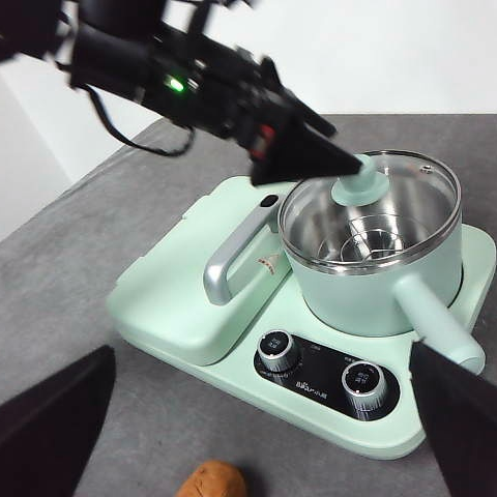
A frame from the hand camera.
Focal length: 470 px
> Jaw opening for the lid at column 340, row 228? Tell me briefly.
Best guess: 8.1 cm.
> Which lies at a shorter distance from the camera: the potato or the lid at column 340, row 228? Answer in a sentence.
That's the potato.
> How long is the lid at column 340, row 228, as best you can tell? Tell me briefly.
15.3 cm or so.
